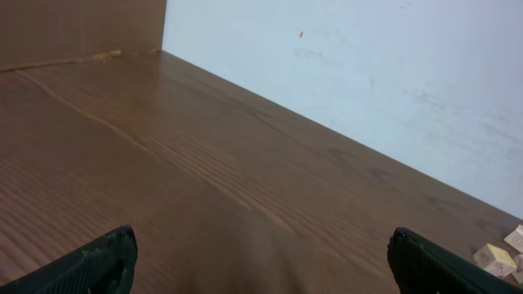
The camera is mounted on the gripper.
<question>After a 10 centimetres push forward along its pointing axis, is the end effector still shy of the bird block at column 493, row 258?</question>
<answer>Yes</answer>
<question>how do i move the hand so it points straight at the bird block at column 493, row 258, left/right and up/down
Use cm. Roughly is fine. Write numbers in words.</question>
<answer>Thirty-two centimetres right; twenty-three centimetres down</answer>
